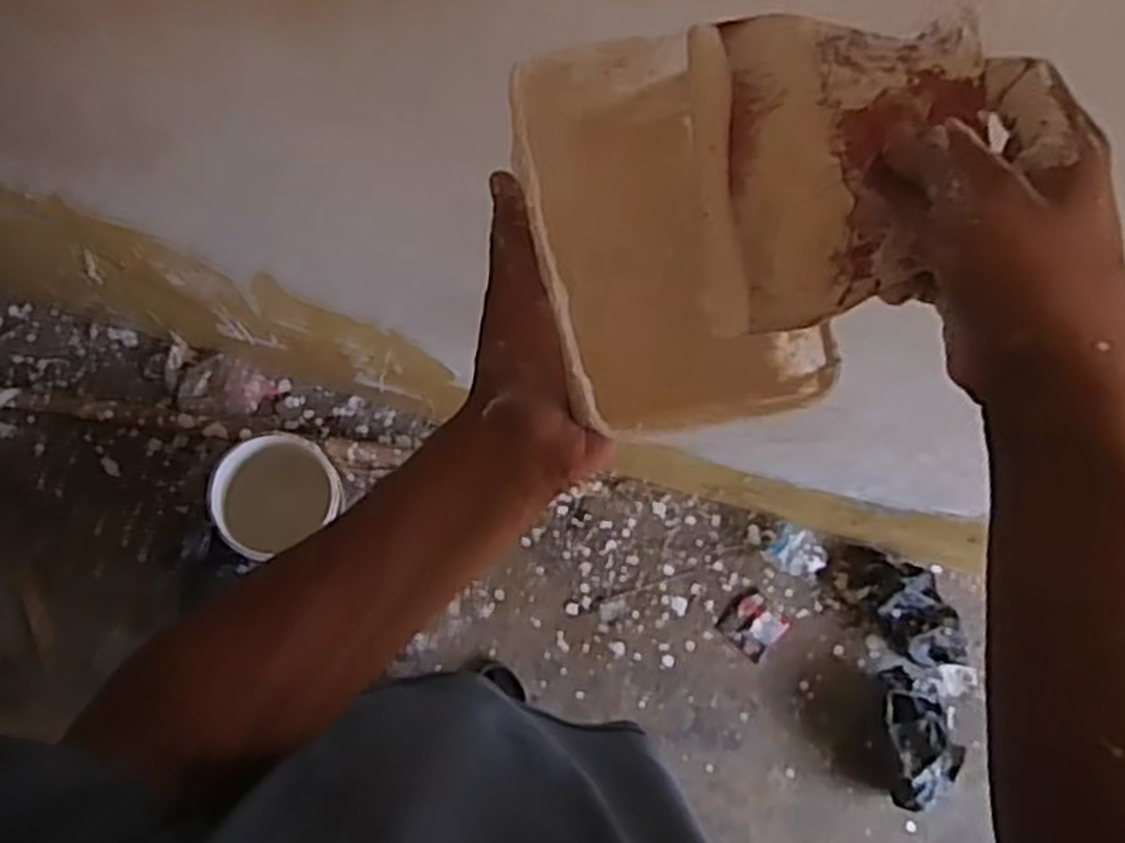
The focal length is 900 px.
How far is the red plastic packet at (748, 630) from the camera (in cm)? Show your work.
Edges: (728, 602), (776, 644)
True span ≈ 10.5 cm
Span in pixels = √((776 − 728)² + (644 − 602)²) = 64 px
Depth = focal length × true span ÷ span in pixels = 900 × 10.5 ÷ 64 = 147.7 cm
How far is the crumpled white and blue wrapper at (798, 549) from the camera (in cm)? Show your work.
Edges: (765, 543), (826, 567)
True span ≈ 10.6 cm
Span in pixels = √((826 − 765)² + (567 − 543)²) = 66 px
Depth = focal length × true span ÷ span in pixels = 900 × 10.6 ÷ 66 = 144.5 cm
